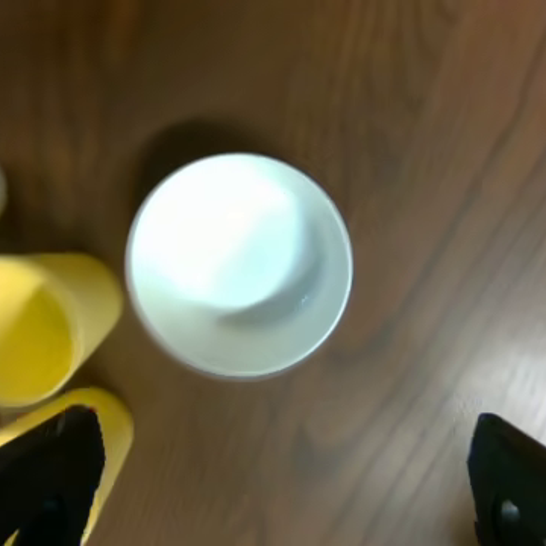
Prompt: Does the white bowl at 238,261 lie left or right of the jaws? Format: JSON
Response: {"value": "left"}

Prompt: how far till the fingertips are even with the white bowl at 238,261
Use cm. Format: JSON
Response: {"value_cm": 20.2}

